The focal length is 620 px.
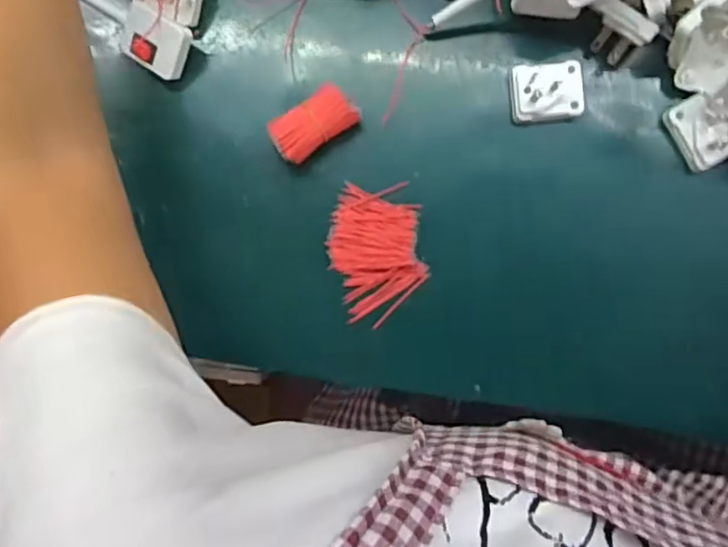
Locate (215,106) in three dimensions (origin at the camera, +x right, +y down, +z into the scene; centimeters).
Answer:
(-10.7, -12.1, 44.8)

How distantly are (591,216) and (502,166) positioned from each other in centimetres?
7.3

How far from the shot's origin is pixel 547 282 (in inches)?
17.63

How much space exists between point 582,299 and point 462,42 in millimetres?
202

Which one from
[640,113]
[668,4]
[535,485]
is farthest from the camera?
[640,113]

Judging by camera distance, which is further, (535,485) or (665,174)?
(665,174)

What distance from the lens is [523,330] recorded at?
45.2cm

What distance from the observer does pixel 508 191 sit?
1.462ft

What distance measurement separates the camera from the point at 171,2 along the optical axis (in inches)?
16.91

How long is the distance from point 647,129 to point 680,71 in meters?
0.04

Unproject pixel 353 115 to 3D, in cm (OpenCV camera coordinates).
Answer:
(-0.7, -10.9, 42.7)

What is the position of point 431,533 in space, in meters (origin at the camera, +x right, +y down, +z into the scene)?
(0.027, 0.105, 0.251)

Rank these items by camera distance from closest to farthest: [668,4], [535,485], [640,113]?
[535,485] < [668,4] < [640,113]

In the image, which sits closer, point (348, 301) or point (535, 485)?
point (535, 485)

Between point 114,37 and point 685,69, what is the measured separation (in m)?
0.40

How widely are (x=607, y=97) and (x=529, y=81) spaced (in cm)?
6.2

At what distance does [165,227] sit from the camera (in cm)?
44.5

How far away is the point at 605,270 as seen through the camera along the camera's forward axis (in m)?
0.44

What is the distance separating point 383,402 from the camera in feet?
1.83

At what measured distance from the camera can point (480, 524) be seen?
26.9 centimetres

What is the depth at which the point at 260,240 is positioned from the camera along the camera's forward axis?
450mm

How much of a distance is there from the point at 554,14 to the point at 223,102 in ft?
0.78

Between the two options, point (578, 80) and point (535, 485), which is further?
point (578, 80)
